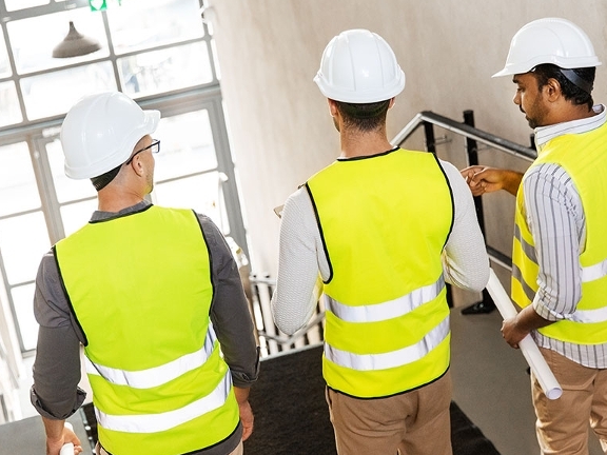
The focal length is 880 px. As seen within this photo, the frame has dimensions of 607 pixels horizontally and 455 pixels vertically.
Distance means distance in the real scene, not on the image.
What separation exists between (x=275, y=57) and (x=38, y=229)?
4.43 metres

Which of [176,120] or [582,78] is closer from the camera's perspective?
[582,78]

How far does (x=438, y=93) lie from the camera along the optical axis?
414 centimetres

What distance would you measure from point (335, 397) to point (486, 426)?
1.12m

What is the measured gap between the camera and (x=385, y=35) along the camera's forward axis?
4.70m

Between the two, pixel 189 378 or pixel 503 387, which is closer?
pixel 189 378

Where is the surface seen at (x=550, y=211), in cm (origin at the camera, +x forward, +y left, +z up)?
(208, -58, 4)

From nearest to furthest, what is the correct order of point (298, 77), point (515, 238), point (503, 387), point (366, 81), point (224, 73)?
1. point (366, 81)
2. point (515, 238)
3. point (503, 387)
4. point (298, 77)
5. point (224, 73)

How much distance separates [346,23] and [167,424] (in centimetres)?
376

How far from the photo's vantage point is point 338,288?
2082mm

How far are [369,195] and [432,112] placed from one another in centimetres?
214

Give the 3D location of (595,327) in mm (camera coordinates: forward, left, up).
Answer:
(2232, -742, -253)

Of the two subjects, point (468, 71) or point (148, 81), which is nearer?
point (468, 71)

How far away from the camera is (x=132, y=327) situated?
6.33ft

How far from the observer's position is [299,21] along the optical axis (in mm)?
6318

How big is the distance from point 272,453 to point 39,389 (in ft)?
4.60

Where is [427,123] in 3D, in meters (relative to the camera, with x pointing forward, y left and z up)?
(3.96, -0.56, 0.47)

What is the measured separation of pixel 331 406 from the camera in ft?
7.48

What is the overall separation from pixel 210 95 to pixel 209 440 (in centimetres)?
866

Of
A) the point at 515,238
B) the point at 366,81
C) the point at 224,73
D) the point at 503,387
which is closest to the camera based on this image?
the point at 366,81

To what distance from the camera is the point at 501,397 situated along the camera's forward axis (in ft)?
10.7

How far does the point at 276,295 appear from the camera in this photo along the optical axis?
6.83 ft

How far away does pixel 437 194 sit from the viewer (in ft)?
6.58
